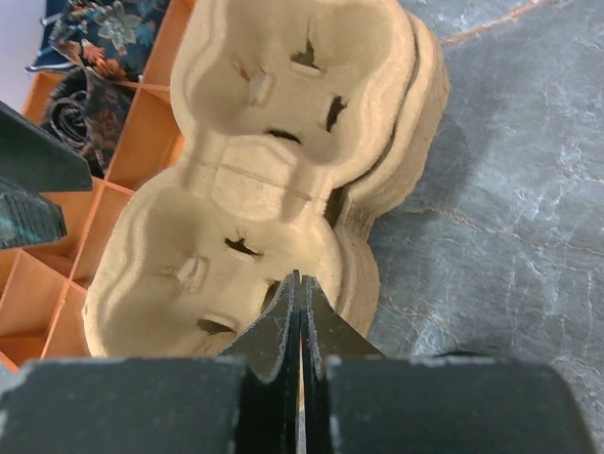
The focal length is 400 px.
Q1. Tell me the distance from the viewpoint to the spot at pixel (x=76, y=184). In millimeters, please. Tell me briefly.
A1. The spot at pixel (x=76, y=184) is at a depth of 170 mm.

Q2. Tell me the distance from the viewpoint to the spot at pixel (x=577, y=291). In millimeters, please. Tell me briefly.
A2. The spot at pixel (x=577, y=291) is at a depth of 201 mm.

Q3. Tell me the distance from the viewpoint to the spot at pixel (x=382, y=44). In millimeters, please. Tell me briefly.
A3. The spot at pixel (x=382, y=44) is at a depth of 197 mm.

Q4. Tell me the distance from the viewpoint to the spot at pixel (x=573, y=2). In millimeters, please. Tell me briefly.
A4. The spot at pixel (x=573, y=2) is at a depth of 230 mm.

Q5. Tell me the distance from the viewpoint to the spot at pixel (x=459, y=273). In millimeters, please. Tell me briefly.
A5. The spot at pixel (x=459, y=273) is at a depth of 229 mm.

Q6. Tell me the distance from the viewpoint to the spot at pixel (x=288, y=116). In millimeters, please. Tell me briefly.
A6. The spot at pixel (x=288, y=116) is at a depth of 227 mm.

